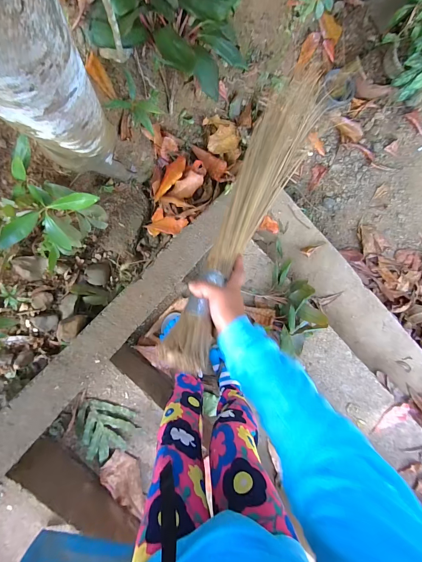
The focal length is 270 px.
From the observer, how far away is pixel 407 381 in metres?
1.499

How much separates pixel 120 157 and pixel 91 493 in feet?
3.609

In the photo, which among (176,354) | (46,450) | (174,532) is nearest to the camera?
(176,354)

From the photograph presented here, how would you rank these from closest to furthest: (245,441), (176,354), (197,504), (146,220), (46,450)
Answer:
(176,354) → (197,504) → (245,441) → (46,450) → (146,220)

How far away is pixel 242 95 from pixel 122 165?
64.6 centimetres

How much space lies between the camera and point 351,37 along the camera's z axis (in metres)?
1.290

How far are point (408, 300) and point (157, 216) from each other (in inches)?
54.78

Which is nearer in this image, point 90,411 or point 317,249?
point 90,411

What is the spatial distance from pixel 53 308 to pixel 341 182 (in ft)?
4.769

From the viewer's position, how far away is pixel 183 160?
3.574 ft

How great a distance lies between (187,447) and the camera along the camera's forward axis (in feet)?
2.075

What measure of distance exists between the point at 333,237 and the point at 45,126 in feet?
4.715

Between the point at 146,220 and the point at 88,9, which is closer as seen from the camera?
the point at 88,9

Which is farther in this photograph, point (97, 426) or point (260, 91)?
point (260, 91)

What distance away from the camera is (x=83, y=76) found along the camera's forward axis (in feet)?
1.227

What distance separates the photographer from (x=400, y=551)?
0.220m

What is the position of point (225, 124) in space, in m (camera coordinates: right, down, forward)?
(0.063, -0.704, 1.175)

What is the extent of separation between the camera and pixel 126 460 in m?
0.863

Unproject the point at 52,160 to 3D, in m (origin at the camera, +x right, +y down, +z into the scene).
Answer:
(-0.474, -0.360, 0.767)

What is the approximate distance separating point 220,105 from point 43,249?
3.143 feet

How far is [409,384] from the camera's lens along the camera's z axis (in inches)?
59.23

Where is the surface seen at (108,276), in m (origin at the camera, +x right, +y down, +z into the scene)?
(-0.401, -0.021, 1.044)

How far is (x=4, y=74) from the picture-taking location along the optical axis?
243mm
